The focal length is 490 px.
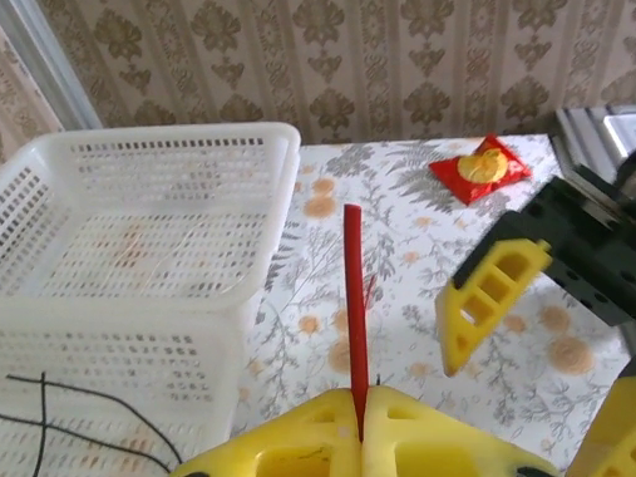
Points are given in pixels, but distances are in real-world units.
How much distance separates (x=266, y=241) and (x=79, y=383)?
211mm

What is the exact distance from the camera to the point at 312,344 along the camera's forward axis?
18.88 inches

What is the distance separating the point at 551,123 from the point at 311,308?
47.4cm

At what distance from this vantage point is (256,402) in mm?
446

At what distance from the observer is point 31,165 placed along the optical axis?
611 mm

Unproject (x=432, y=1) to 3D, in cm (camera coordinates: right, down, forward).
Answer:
(14.4, -29.9, 60.5)

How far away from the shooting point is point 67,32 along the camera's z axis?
69.8 centimetres

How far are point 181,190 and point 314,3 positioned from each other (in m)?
0.294

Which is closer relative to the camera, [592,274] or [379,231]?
[592,274]

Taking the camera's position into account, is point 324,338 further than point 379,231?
No

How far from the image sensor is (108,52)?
0.712 meters

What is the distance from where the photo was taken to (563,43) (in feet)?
2.032

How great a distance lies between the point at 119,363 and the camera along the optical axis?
1.405 feet

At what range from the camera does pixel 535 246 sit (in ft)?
0.602

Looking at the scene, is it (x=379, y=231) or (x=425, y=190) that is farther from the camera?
(x=425, y=190)

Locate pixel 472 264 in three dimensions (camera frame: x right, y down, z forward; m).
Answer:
(0.061, 0.010, 0.190)

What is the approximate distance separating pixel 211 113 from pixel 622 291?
0.676 metres

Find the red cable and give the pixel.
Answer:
(353, 313)
